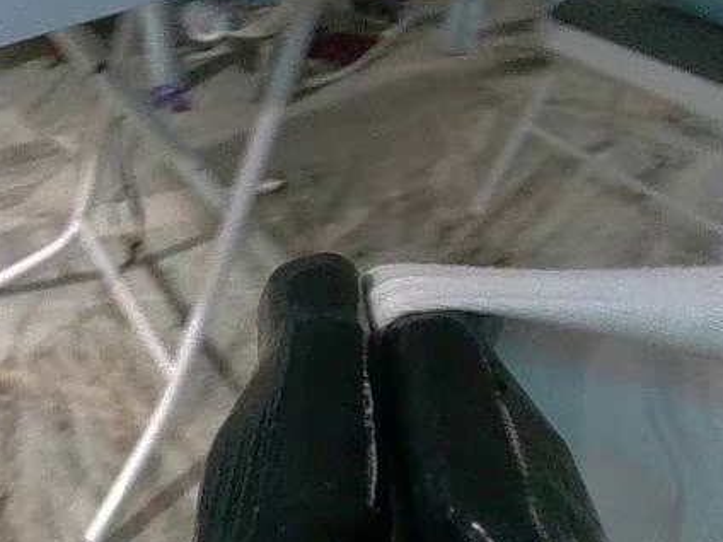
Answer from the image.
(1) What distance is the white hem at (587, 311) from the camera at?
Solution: Approx. 82 mm
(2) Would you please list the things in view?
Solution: In view are two black gripper fingers, a piece of white fabric, pale metal furniture legs, a mottled floor and some blurry items in the background.
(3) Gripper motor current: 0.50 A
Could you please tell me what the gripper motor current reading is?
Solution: The gripper motor current reading is 0.50 A.
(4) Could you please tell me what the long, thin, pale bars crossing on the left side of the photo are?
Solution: Metal furniture legs
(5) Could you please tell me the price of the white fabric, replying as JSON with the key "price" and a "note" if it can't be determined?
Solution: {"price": null, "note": "The price can't be told from the photo."}
